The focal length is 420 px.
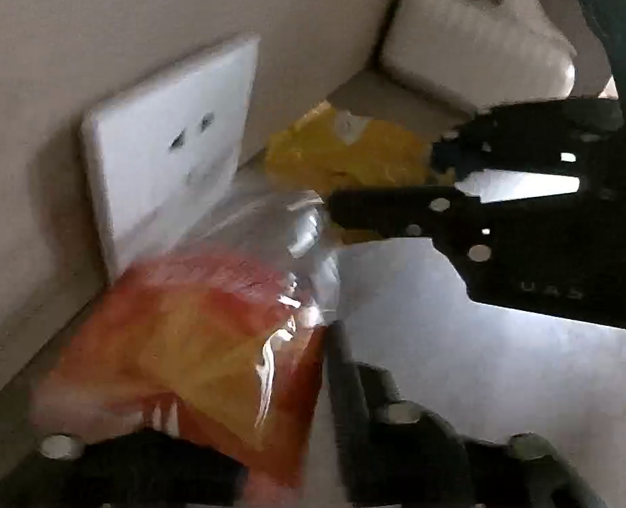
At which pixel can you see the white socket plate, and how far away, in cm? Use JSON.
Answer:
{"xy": [169, 164], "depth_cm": 13.9}

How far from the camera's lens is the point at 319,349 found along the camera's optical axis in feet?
0.351

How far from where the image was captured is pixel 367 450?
0.232ft

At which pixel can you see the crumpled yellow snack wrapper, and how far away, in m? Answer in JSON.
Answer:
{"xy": [348, 154], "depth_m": 0.172}

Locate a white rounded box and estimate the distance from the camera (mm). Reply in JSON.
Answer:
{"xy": [470, 63], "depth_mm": 299}

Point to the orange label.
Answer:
[200,359]

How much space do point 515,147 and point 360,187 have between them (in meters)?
0.068

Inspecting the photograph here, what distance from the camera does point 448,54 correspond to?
30.3 cm

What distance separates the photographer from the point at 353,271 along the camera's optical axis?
0.637 feet

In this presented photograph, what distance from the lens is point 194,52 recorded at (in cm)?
13.0

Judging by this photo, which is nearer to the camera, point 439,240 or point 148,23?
point 148,23

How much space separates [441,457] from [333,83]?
26.9cm

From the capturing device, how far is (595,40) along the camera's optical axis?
30.7 centimetres

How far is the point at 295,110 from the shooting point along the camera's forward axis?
9.69 inches

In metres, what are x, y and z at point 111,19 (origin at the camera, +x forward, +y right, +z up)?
(0.089, -0.053, 0.063)

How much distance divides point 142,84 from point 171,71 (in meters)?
0.013

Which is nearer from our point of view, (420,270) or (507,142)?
(507,142)

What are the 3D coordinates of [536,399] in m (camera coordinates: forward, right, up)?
(0.171, 0.108, -0.070)

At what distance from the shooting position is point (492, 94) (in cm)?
30.8

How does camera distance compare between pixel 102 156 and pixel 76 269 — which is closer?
pixel 102 156

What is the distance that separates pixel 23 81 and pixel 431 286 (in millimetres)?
188
